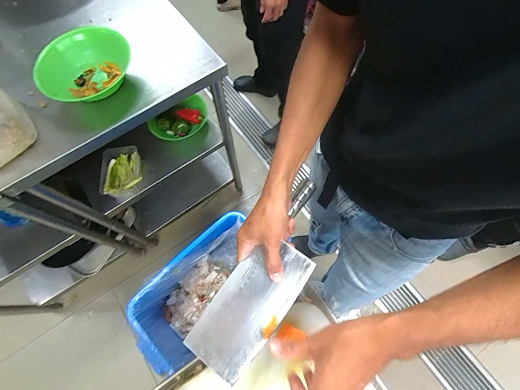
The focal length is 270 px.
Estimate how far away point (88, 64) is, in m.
0.599
